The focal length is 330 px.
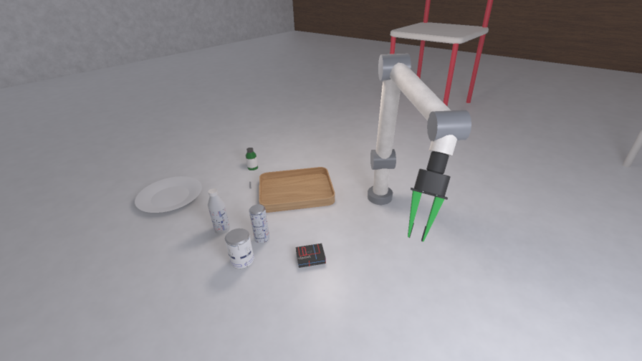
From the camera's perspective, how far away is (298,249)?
1.071 metres

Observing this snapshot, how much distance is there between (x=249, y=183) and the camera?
1448 millimetres

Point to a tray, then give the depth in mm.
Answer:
[296, 189], 1402 mm

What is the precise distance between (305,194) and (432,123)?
0.669 metres

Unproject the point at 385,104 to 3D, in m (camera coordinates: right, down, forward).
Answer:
(0.206, -0.243, 1.067)

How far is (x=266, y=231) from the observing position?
112.3 centimetres

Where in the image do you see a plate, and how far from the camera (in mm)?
(168,194), 1399 mm

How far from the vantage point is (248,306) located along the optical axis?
0.928 meters

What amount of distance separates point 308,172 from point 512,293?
88.8cm

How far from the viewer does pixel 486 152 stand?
5.323 feet

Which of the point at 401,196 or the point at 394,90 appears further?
the point at 401,196

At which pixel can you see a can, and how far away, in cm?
[239, 248], 99.4 cm

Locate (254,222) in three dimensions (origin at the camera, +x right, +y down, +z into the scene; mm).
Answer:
(-219, 137, 1085)

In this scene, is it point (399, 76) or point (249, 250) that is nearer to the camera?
point (399, 76)

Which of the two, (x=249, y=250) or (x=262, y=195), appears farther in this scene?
(x=262, y=195)

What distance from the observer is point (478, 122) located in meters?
1.925

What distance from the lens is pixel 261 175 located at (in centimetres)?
144.9

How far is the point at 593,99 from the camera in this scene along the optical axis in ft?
7.134

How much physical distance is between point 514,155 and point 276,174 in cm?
113.9

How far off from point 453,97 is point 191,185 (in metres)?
1.816
